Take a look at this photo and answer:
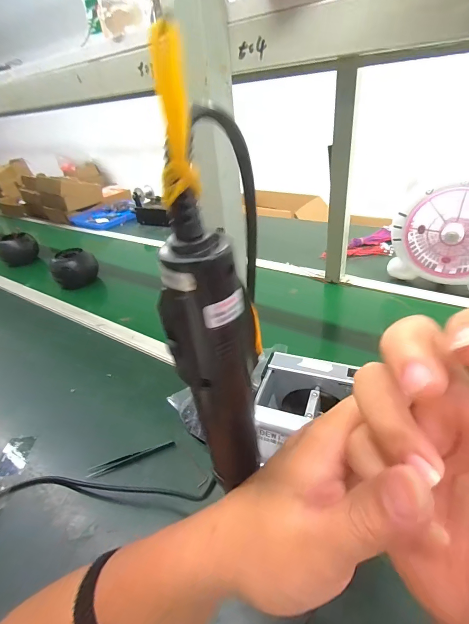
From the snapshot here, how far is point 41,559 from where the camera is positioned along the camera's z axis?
1.288 ft

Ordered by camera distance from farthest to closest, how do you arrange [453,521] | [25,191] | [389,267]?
1. [25,191]
2. [389,267]
3. [453,521]

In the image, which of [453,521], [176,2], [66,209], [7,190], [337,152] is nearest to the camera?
[453,521]

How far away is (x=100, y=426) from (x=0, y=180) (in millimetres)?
2010

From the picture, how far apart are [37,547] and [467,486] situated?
47.5 centimetres

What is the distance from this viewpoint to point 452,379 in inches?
5.83

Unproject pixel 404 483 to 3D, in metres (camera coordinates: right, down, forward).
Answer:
(0.059, 0.060, 0.117)

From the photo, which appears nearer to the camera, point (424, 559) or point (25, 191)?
point (424, 559)

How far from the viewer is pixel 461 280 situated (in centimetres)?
74.9

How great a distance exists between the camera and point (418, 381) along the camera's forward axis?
117 mm

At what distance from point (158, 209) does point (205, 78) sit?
1.193 m

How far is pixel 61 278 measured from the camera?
3.251 feet

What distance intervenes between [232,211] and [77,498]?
43.1 cm

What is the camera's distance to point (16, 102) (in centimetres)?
62.3

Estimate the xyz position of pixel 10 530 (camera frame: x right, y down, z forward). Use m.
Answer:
(-0.283, 0.277, 0.423)

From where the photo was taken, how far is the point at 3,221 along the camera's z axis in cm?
218.8

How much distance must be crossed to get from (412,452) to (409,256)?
783 millimetres

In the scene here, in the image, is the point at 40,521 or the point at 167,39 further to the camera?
the point at 40,521

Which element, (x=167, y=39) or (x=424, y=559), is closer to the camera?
(x=167, y=39)

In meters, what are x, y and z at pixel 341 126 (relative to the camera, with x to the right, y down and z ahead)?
(0.214, -0.369, 0.669)

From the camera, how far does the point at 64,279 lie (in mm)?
998

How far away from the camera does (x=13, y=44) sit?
51.83 inches

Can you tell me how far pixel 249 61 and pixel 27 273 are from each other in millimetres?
1323
